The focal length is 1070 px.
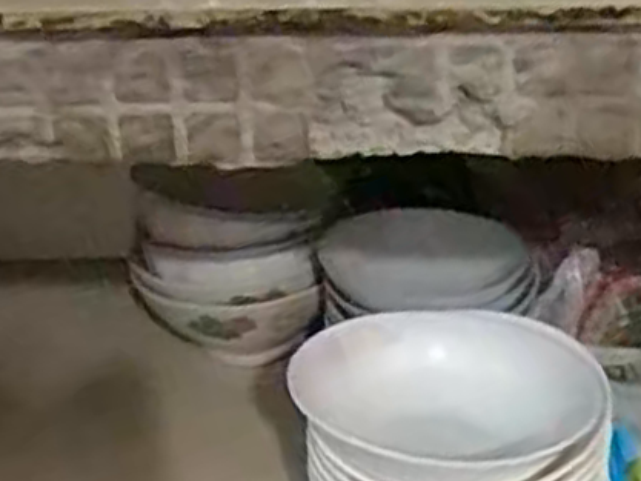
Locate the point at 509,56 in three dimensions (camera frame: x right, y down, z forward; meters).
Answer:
(0.077, -0.075, 0.427)

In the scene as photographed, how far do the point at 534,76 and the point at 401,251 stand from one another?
1.286 feet

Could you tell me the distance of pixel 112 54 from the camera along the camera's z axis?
432 millimetres

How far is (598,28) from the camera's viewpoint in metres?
0.422

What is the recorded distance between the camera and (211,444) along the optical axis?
77.2 cm

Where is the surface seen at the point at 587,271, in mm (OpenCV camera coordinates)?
(193, 23, 764)

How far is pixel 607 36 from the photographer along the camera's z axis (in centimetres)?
42.3

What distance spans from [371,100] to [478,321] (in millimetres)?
281

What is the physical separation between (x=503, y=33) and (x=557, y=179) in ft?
1.275

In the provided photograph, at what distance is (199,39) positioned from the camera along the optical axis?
16.67 inches

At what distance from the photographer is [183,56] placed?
43.0 centimetres

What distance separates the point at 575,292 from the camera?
76.8 cm

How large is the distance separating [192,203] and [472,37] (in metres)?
0.372

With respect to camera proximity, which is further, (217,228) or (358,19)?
(217,228)

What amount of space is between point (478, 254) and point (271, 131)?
1.359ft

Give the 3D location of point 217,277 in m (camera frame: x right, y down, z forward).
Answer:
(-0.074, 0.026, 0.797)

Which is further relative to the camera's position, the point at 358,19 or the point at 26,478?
the point at 26,478

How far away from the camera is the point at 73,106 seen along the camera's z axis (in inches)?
17.55

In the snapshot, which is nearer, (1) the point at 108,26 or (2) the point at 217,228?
(1) the point at 108,26

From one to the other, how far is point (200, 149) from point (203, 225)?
0.319 meters

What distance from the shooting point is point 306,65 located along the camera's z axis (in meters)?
0.433
